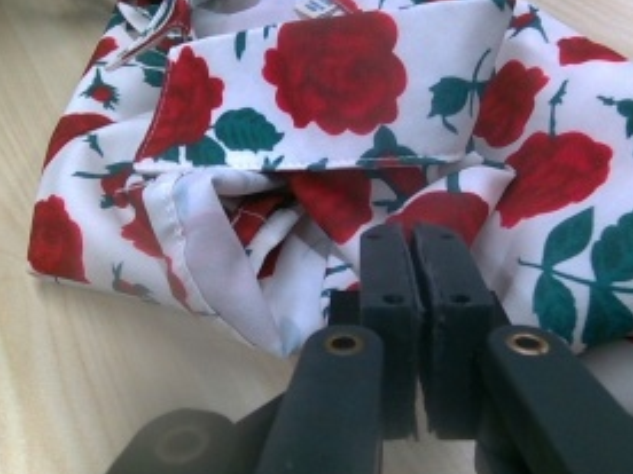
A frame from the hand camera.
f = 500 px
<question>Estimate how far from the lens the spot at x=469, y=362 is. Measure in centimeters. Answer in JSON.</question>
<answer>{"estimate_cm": 7.3}</answer>
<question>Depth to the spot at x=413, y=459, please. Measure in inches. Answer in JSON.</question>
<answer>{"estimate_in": 4.2}</answer>
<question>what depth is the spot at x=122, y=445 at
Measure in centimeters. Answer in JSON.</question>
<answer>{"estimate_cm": 12.3}</answer>
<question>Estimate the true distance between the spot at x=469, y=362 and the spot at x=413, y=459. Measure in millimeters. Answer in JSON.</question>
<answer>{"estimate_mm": 46}</answer>
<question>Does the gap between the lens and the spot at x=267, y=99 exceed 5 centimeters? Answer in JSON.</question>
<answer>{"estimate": true}</answer>
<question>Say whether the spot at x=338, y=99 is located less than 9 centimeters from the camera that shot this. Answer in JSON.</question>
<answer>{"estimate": false}</answer>
